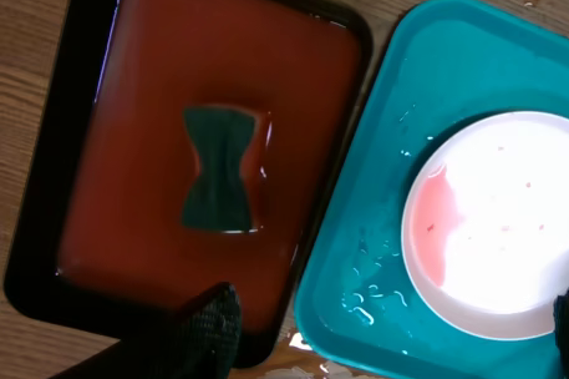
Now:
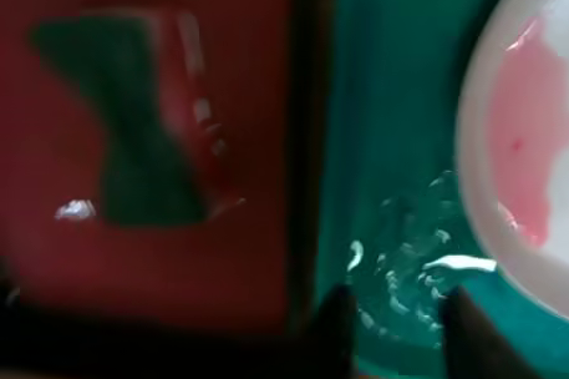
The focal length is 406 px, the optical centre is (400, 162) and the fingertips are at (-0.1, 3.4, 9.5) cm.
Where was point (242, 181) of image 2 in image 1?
[269, 215]
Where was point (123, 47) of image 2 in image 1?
[242, 128]
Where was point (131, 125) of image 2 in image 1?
[225, 171]
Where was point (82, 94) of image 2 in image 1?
[202, 147]
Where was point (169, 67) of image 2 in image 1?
[254, 144]
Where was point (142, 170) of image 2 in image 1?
[221, 197]
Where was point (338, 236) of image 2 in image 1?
[320, 257]
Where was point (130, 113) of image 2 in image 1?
[228, 164]
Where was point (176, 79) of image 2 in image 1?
[256, 151]
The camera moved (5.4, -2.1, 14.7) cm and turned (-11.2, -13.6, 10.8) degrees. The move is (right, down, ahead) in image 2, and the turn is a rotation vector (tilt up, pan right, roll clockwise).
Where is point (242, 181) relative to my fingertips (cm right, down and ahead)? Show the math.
Same point in image 1: (269, 215)
Lens distortion: small
Corrected for the turn = (269, 215) rotated by (11.2, 13.6, -10.8) degrees = (374, 148)
Parallax in x = 374 - 242 = 132 px
Pixels from centre = 374 - 400 = -26 px
Depth = (focal length × move right - pixels from centre × move ahead) / parallax = (406 × 5.4 - (-26) × 14.7) / 132 = (2192.4 - (-382.2)) / 132 = 2574.6 / 132 = 19.5 cm
Right of the camera = (x - centre x) × depth / focal length = (242 - 400) × 19.5 / 406 = -7.6 cm
Down from the camera = (y - centre y) × depth / focal length = (181 - 162) × 19.5 / 406 = 0.9 cm
Offset = (right, down, depth) - fingertips = (-7.6, 0.9, 19.5) - (-0.1, 3.4, 9.5) = (-7.5, -2.5, 10.0) cm
Between the fingers? no
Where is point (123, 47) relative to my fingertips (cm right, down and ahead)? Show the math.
Same point in image 1: (242, 128)
Lens distortion: small
Corrected for the turn = (242, 128) rotated by (11.2, 13.6, -10.8) degrees = (332, 71)
Parallax in x = 332 - 123 = 209 px
Pixels from centre = 332 - 400 = -68 px
Depth = (focal length × move right - pixels from centre × move ahead) / parallax = (406 × 5.4 - (-68) × 14.7) / 209 = (2192.4 - (-999.6)) / 209 = 3192 / 209 = 15.3 cm
Right of the camera ≈ -10.6 cm
Down from the camera ≈ -4.4 cm
Offset = (right, down, depth) - fingertips = (-10.6, -4.4, 15.3) - (-0.1, 3.4, 9.5) = (-10.5, -7.8, 5.8) cm
Between the fingers? no
